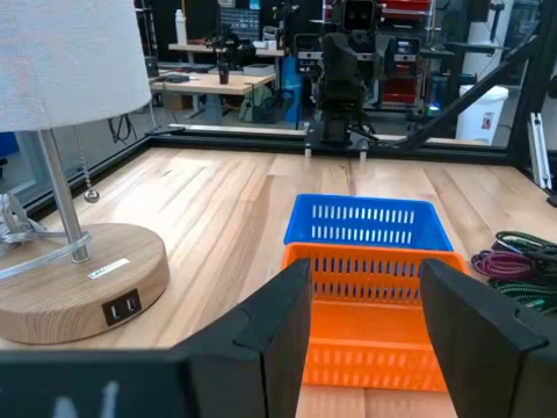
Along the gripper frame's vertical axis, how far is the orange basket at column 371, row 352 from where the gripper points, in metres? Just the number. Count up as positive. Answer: -0.110
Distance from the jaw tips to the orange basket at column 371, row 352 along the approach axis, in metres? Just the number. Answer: 0.098
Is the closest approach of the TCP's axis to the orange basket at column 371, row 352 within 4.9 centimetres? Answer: No
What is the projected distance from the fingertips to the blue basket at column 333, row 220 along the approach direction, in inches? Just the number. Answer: 12.3
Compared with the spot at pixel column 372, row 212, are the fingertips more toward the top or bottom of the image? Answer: Bottom
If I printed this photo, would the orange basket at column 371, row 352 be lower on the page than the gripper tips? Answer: Yes
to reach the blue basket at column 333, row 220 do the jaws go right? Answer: No
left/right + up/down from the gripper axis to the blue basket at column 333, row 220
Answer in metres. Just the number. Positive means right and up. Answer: [-0.013, -0.102]
